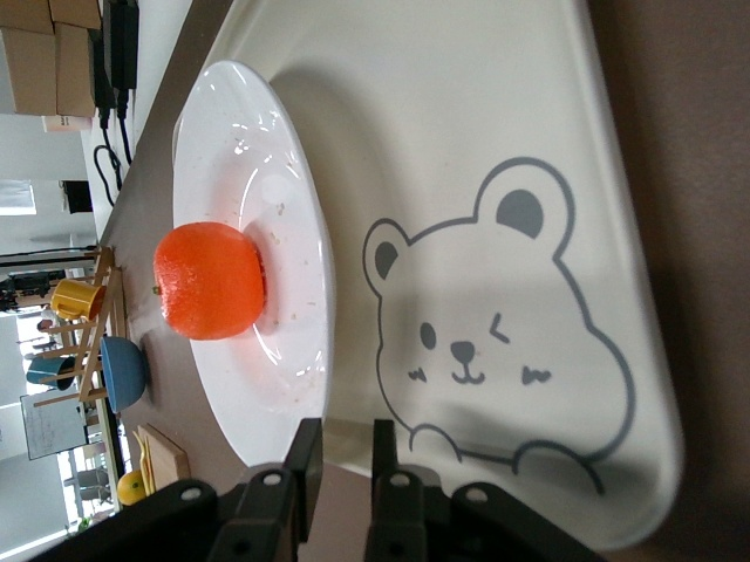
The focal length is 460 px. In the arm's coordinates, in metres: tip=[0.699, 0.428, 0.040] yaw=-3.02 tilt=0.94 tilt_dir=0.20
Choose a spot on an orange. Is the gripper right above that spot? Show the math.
Orange: pixel (206, 264)
Going straight down, the gripper lands at: (428, 416)
Offset right in the image: about -0.139 m
Offset up in the image: about 0.053 m
Image right, in the arm's axes = (cos(yaw), sin(yaw)) = (cos(-3.02), sin(-3.02)) = (-0.993, -0.121)
Image up, in the arm's axes = (-sin(yaw), cos(yaw)) = (0.121, -0.993)
Move = offset right * image right + offset up * image up = -0.139 * (-0.993, -0.121) + 0.053 * (0.121, -0.993) = (0.144, -0.036) m
New position = tip + move = (0.699, 0.428) + (0.144, -0.036) = (0.843, 0.392) m
Length of the move = sqrt(0.144^2 + (-0.036)^2) = 0.148 m
Lined up (within 0.02 m)? 0.148 >= 0.02, so no
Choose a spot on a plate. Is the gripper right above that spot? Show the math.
Plate: pixel (243, 178)
Going straight down, the gripper lands at: (428, 416)
Offset right in the image: about -0.155 m
Offset up in the image: about 0.103 m
Image right, in the arm's axes = (cos(yaw), sin(yaw)) = (cos(-3.02), sin(-3.02)) = (-0.993, -0.121)
Image up, in the arm's axes = (-sin(yaw), cos(yaw)) = (0.121, -0.993)
Move = offset right * image right + offset up * image up = -0.155 * (-0.993, -0.121) + 0.103 * (0.121, -0.993) = (0.166, -0.084) m
New position = tip + move = (0.699, 0.428) + (0.166, -0.084) = (0.865, 0.344) m
Length of the move = sqrt(0.166^2 + (-0.084)^2) = 0.186 m
Lined up (within 0.02 m)? 0.186 >= 0.02, so no
